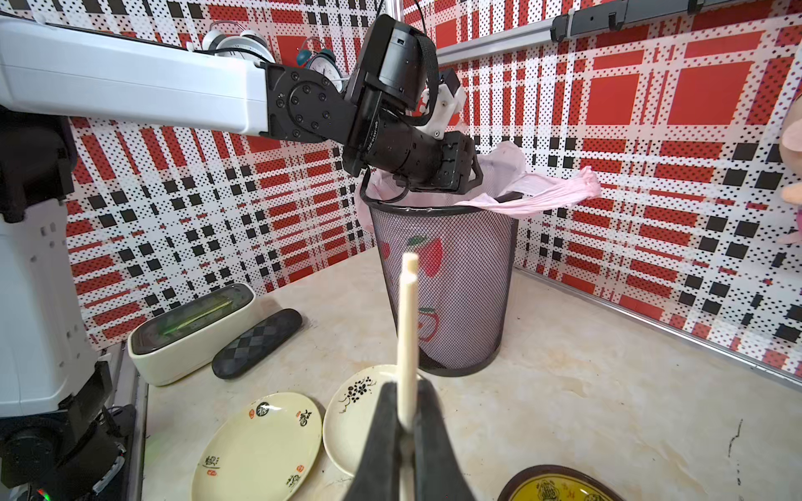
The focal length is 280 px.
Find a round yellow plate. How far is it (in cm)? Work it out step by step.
Pixel: (260, 453)
Edge pixels: (206, 446), (319, 446)
Apparent size = 319 - 206 = 113 px
Physical size ≈ 15.0 cm
Depth = focal length * physical size / apparent size = 280 * 15.0 / 113 = 37.2 cm
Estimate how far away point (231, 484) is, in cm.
33.5
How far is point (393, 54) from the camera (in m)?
0.273
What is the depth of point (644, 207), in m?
0.484
